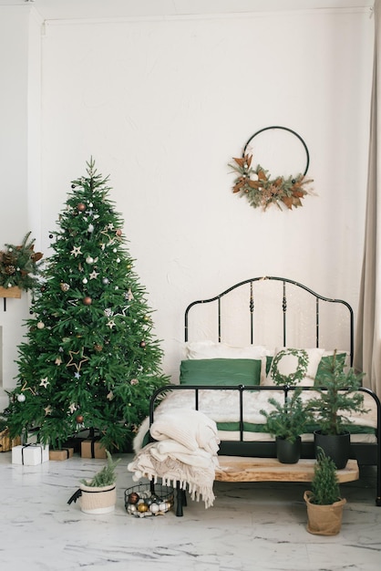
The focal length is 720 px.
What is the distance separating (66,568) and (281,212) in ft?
10.5

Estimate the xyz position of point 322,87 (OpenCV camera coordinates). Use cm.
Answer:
(98, -147, 533)

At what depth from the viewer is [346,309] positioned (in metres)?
5.30

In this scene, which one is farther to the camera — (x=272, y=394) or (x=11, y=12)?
(x=11, y=12)

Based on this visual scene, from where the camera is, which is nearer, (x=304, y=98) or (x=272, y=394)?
(x=272, y=394)

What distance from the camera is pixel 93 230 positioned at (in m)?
4.71

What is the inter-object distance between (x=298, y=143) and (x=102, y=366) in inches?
87.5

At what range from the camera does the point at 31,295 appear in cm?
531

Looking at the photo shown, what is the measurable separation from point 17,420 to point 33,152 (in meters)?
2.05

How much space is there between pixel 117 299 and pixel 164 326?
0.89 metres

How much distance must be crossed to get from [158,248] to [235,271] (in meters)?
0.62

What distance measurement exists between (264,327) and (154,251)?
1.02 meters

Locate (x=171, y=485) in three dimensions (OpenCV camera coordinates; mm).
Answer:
(-102, 1094, 3916)

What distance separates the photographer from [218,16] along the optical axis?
17.8ft

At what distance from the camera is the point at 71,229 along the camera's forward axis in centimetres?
469

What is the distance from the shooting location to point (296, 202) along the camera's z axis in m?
5.32

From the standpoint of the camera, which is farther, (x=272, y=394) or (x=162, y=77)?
(x=162, y=77)

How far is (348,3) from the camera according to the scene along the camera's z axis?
5195 millimetres

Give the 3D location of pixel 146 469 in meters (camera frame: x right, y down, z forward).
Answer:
(-0.22, 0.91, 3.54)

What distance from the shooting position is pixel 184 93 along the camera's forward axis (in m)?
5.49

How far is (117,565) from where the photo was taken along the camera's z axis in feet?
9.92
